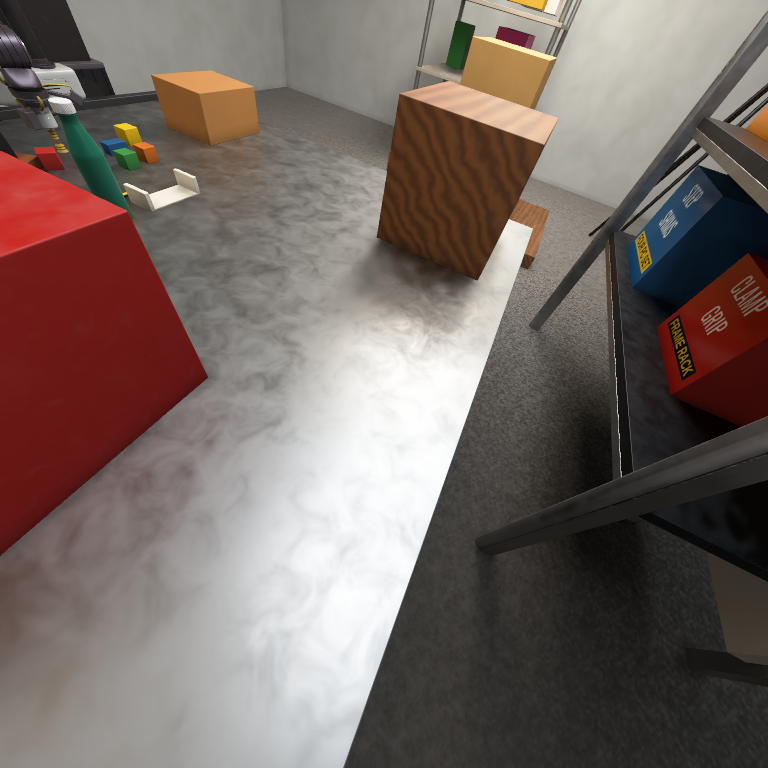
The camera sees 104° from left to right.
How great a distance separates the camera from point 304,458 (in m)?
0.467

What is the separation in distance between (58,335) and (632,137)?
5.664 metres

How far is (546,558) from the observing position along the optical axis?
126.9cm

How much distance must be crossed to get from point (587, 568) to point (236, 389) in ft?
5.131

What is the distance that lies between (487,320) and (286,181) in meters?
0.837

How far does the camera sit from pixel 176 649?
0.321 metres

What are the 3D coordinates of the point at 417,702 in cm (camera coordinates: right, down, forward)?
(10.6, 100.8, 94.4)

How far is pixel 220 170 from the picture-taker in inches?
38.54

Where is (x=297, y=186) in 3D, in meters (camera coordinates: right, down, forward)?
(-0.293, -0.668, 1.008)

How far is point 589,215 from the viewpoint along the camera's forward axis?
384.9cm

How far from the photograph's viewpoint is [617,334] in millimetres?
1072

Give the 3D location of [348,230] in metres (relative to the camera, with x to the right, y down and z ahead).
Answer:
(-0.107, -0.462, 0.898)

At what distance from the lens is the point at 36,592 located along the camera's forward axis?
0.328 m

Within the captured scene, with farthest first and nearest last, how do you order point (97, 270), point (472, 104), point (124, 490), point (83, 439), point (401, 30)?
point (401, 30)
point (472, 104)
point (124, 490)
point (83, 439)
point (97, 270)

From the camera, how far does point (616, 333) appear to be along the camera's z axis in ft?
3.550

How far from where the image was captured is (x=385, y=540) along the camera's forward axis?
1.376 ft

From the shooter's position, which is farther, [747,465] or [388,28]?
[388,28]

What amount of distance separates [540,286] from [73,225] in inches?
114.95

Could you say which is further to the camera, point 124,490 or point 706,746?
point 706,746

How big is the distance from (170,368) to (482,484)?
4.419 ft

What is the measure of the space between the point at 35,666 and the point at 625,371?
1.305 m

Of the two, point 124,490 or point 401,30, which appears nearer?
point 124,490

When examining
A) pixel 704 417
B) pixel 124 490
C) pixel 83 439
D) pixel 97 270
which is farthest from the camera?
pixel 704 417
